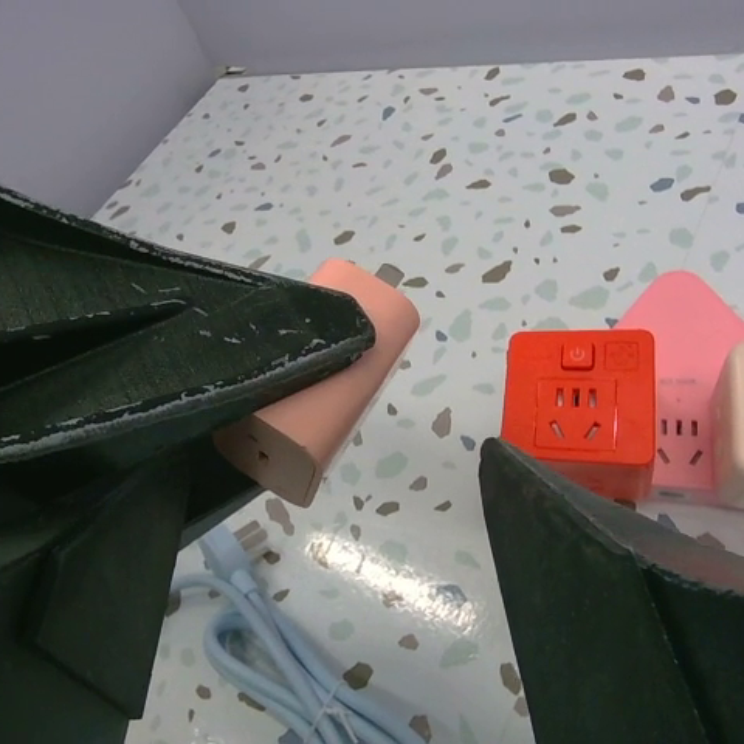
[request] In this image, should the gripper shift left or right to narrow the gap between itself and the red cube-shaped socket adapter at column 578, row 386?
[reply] right
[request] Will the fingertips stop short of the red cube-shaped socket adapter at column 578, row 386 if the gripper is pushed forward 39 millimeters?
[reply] Yes.
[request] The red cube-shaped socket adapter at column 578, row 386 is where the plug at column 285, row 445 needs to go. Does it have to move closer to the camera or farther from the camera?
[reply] farther
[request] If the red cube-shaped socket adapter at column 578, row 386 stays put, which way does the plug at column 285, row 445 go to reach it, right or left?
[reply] right
